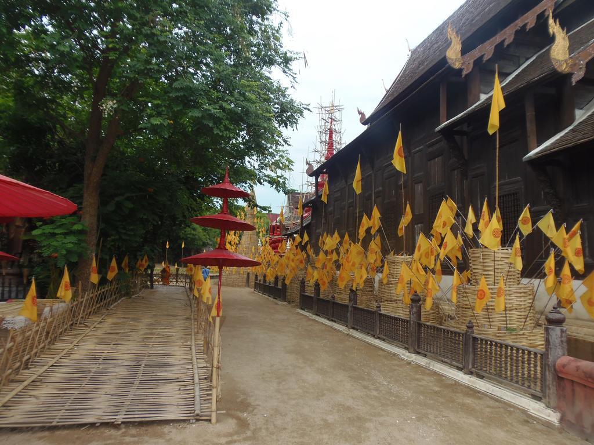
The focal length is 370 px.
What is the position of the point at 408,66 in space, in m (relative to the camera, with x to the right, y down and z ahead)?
(5.85, -8.24, 19.41)

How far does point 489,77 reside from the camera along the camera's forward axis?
419 inches

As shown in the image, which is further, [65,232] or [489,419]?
[65,232]

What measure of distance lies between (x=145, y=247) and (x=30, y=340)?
10366mm

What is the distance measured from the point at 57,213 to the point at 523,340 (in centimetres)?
791

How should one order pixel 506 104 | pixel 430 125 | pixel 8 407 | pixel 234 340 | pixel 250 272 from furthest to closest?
pixel 250 272 > pixel 430 125 > pixel 234 340 > pixel 506 104 > pixel 8 407

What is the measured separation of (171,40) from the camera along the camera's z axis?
9164mm

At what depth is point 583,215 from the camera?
7.47m

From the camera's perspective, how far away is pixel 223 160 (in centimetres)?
1373

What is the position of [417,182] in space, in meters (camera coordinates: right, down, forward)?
(4.43, -1.48, 13.55)

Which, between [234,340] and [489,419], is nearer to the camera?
[489,419]

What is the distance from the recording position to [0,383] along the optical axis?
16.6ft

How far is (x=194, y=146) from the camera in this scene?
12516 millimetres

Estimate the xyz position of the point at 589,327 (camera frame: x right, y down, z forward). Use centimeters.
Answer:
(561, 201, 706)

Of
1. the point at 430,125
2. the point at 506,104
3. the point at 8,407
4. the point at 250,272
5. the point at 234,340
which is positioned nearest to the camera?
the point at 8,407

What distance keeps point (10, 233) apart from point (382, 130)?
15.9 m

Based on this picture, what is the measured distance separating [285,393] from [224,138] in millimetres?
7290

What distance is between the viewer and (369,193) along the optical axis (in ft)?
57.4

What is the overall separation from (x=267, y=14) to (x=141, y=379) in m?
11.4

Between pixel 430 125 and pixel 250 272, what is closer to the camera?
pixel 430 125

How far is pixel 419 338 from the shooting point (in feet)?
28.2

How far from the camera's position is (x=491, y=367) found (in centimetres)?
648

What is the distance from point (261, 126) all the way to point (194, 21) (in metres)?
3.25
